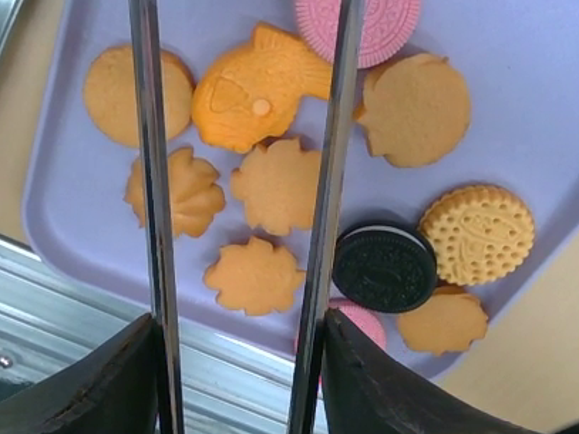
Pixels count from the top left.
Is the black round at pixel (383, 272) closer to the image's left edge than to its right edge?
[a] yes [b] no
b
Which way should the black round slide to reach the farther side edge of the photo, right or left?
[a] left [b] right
a
